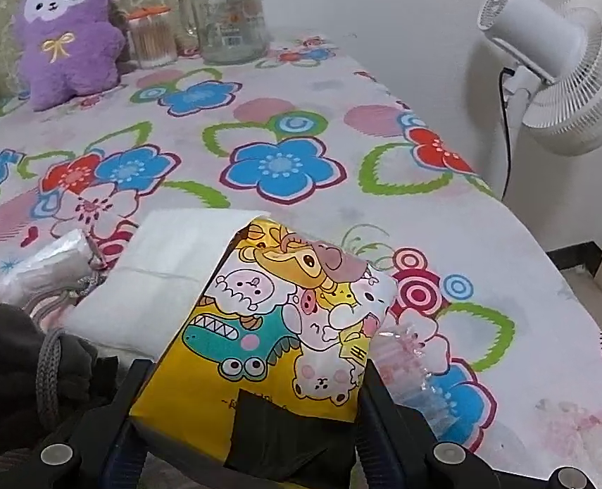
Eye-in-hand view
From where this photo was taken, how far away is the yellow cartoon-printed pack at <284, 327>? roughly 0.10 metres
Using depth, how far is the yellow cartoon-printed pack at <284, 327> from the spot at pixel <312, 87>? roughly 0.35 metres
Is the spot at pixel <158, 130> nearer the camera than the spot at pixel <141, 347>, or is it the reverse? the spot at pixel <141, 347>
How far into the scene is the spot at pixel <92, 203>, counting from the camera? roughly 0.27 metres
